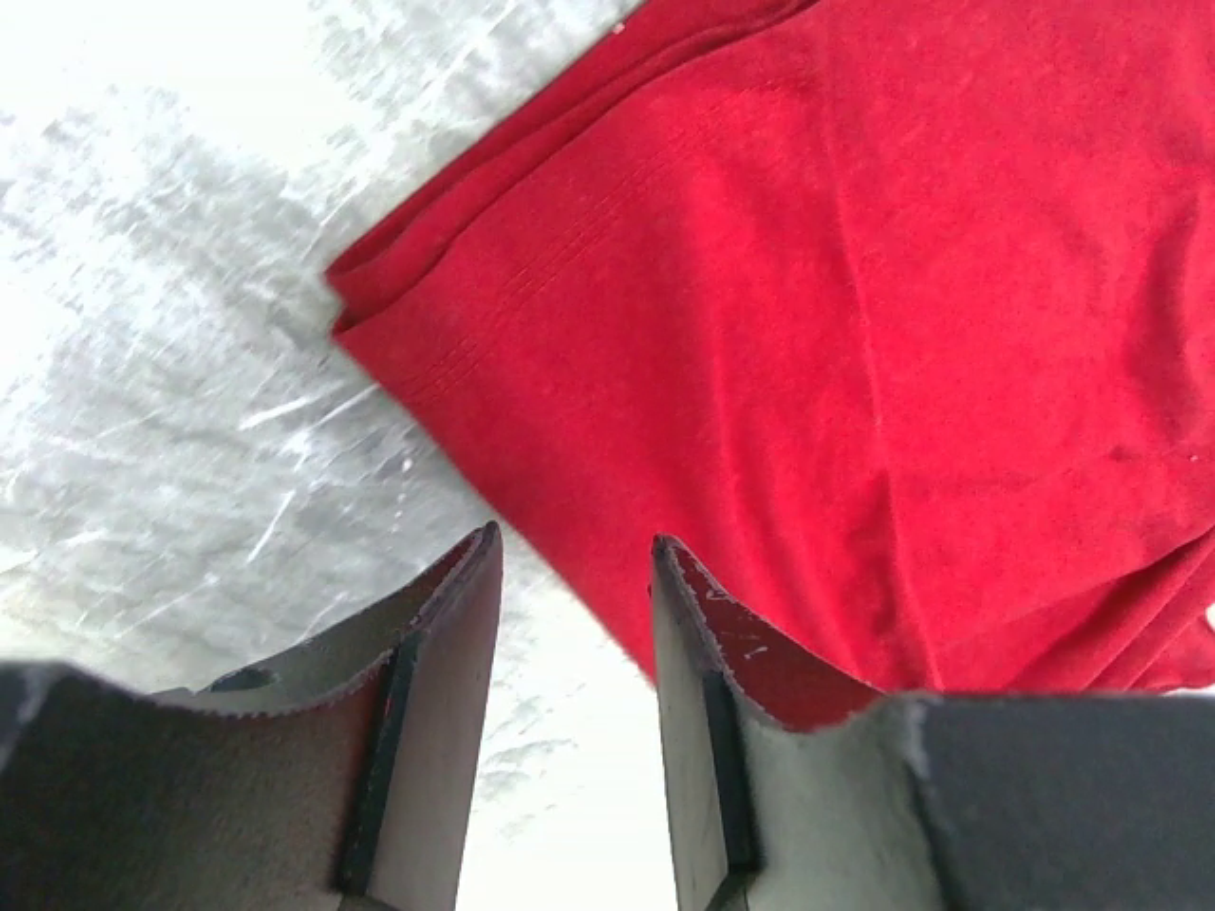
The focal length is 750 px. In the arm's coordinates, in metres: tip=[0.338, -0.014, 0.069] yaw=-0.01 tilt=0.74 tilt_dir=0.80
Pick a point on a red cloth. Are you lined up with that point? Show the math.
Red cloth: pixel (828, 293)
Where the gripper would land, going straight down: (474, 466)
Error right in the image ≈ 0.120 m
Error up in the image ≈ 0.036 m
Image right, in the arm's axes = (cos(yaw), sin(yaw)) = (cos(-0.01), sin(-0.01)) = (1.000, -0.010)
Image up, in the arm's axes = (-sin(yaw), cos(yaw)) = (0.010, 1.000)
Move = error right * image right + error up * image up = 0.120 * (1.000, -0.010) + 0.036 * (0.010, 1.000) = (0.120, 0.035) m
Goal = tip + move = (0.338, -0.014) + (0.120, 0.035) = (0.458, 0.021) m
Length of the move = sqrt(0.120^2 + 0.035^2) = 0.125 m
Lined up (within 0.02 m)? 0.125 >= 0.02, so no
